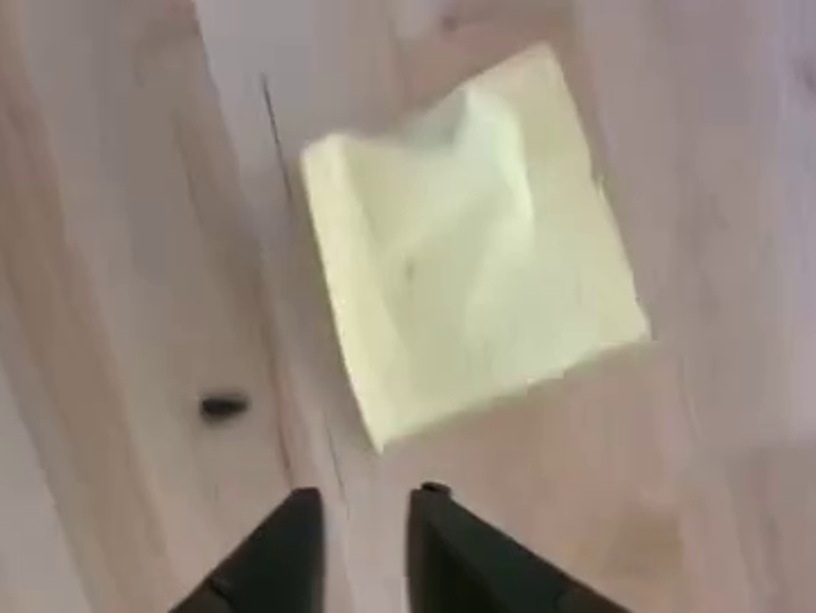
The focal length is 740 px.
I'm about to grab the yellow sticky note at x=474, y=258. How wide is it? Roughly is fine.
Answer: 7 cm
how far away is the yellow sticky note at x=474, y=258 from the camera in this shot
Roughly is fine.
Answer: 18 cm
